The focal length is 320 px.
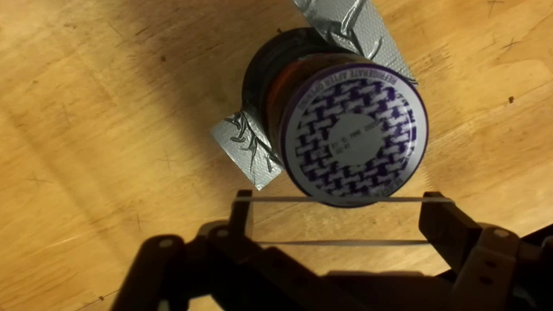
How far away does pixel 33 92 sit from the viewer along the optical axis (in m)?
0.247

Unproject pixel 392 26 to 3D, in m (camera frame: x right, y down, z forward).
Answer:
(0.091, -0.104, 0.253)

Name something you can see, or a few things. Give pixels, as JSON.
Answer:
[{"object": "rubber band", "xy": [277, 199]}]

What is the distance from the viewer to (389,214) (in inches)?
12.28

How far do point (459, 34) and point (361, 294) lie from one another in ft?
0.830

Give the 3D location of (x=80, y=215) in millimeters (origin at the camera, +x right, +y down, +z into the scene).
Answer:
(-177, 52, 284)

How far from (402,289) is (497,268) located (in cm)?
2.7

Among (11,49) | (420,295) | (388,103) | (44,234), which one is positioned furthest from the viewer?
(44,234)

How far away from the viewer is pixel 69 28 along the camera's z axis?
0.234 meters

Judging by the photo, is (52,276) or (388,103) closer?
(388,103)

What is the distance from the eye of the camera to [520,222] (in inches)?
12.59

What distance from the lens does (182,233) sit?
0.299 meters

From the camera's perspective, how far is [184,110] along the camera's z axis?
0.856ft

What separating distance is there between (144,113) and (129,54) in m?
0.046

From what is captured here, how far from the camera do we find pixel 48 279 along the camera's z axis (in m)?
0.304

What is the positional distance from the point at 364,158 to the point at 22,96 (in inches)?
10.39

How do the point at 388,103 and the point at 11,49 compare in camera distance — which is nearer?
the point at 388,103

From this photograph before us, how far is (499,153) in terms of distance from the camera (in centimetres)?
29.5
